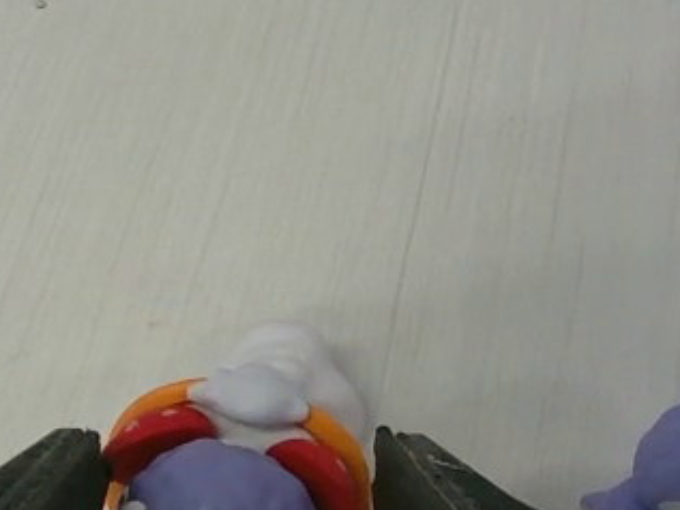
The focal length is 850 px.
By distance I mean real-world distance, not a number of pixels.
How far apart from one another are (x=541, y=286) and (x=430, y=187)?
3.9 centimetres

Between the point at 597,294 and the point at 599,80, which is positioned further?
the point at 599,80

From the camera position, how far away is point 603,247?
0.717 ft

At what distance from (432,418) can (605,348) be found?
44 millimetres

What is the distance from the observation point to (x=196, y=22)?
0.860 ft

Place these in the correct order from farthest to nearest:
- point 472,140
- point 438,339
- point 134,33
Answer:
1. point 134,33
2. point 472,140
3. point 438,339

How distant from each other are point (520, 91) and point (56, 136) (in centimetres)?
13.6

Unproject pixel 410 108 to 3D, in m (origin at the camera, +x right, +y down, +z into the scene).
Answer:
(0.019, -0.041, 0.241)

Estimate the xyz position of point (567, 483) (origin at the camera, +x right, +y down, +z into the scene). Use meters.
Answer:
(0.051, 0.052, 0.196)

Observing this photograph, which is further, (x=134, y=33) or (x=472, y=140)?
(x=134, y=33)

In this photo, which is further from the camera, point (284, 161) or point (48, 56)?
point (48, 56)

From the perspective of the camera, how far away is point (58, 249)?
0.772ft

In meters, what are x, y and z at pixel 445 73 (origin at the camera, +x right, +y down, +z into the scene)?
(0.029, -0.051, 0.244)

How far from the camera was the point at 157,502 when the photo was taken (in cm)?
12.2

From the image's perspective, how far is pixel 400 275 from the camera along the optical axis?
0.726 ft

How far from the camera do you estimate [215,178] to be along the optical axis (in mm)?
239

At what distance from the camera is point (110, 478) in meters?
0.14

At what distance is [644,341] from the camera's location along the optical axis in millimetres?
208

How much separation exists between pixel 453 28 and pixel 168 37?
0.09 meters

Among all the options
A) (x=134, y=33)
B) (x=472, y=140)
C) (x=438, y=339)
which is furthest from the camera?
(x=134, y=33)

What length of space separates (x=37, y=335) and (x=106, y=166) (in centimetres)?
5.4

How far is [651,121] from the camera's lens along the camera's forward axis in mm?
232

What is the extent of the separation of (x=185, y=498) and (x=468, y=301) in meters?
0.11
